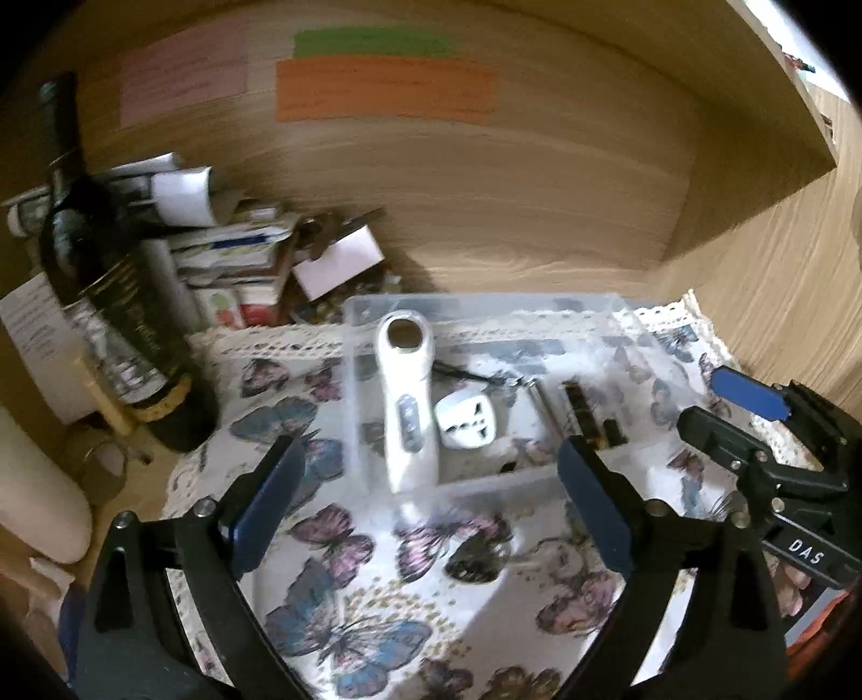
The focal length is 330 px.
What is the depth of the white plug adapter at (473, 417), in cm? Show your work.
Real size ≈ 4.0 cm
Endpoints: (438, 426), (495, 413)
Size in the image = √((495 − 438)² + (426 − 413)²) = 58 px
Distance = focal length × real size ÷ size in the image = 330 × 4.0 ÷ 58 = 22.8 cm
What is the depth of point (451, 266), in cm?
37.1
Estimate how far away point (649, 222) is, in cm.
36.9
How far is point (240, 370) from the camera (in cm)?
25.1
